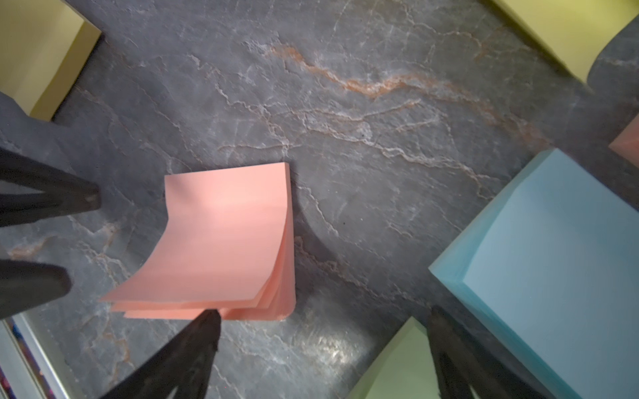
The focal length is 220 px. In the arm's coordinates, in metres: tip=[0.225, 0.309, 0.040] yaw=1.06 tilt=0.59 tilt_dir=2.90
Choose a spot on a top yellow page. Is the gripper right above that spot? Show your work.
Top yellow page: pixel (573, 27)
Going straight down, the gripper lands at: (331, 297)
Offset right in the picture ≈ 0.118 m
Offset up in the picture ≈ 0.128 m
Picture right, in the arm's axes = (cos(yaw), sin(yaw)) = (cos(1.06), sin(1.06)) = (0.489, 0.872)
Picture up, in the arm's axes = (-sin(yaw), cos(yaw)) = (-0.872, 0.489)
Move = offset right · picture right + offset up · picture up = 0.118 · (0.489, 0.872) + 0.128 · (-0.872, 0.489) = (-0.054, 0.165) m
New position = tip + move = (0.225, 0.309) + (-0.054, 0.165) = (0.171, 0.474) m
Length of the move = √((-0.054)² + 0.165²) = 0.174 m
Lined up (within 0.02 m)? 0.174 ≥ 0.02, so no
